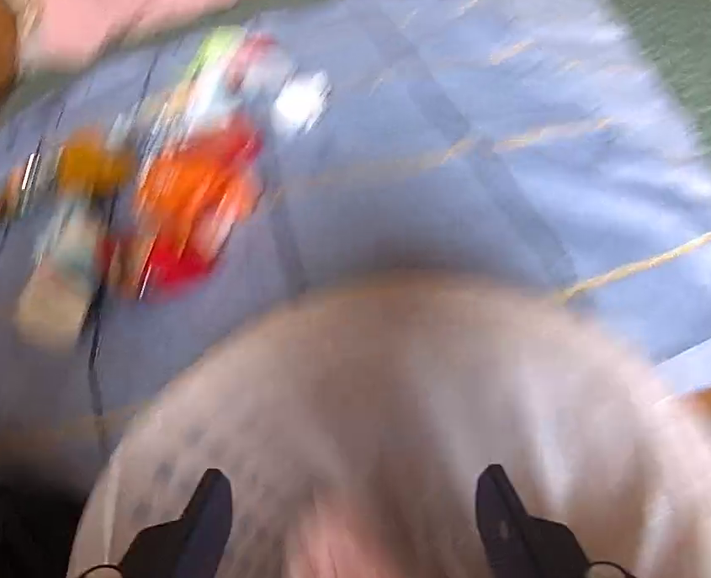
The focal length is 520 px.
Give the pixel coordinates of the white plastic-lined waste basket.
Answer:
(685, 472)

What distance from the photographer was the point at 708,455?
15.1cm

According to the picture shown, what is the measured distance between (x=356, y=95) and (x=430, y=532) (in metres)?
0.415

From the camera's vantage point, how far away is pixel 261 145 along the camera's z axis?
18.57 inches

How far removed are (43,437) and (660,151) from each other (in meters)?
0.535

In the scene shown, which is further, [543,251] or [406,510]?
[543,251]

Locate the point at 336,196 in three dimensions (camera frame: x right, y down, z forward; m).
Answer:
(-0.015, -0.072, 0.401)

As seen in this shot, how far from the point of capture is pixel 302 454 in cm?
24.9

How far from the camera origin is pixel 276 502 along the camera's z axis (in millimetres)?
240

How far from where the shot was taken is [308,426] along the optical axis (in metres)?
0.251

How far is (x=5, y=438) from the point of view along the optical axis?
12.36 inches

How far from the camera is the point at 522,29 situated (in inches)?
21.29

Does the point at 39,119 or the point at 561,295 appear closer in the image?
the point at 561,295

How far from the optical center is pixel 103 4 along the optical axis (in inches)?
33.17

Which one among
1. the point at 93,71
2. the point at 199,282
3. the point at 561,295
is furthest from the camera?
the point at 93,71

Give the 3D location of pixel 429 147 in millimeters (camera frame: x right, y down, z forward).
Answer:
(62, -120, 424)

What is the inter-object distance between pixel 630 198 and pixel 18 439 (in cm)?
49.0

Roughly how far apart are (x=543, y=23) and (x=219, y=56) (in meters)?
0.386
